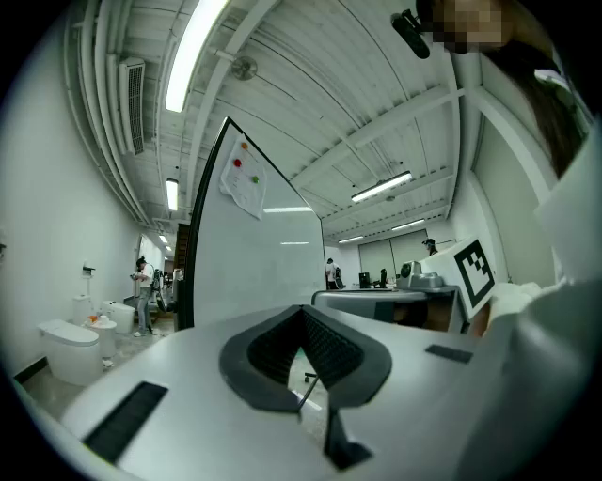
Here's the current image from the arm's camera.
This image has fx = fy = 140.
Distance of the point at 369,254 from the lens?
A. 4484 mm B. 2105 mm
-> A
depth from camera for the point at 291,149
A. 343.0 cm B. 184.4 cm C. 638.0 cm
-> B
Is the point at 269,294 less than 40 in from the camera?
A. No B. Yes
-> B
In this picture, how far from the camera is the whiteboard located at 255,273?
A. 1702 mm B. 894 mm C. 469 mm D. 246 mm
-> C
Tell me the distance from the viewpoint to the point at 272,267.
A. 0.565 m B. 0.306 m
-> A
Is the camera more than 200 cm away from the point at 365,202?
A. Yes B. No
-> A
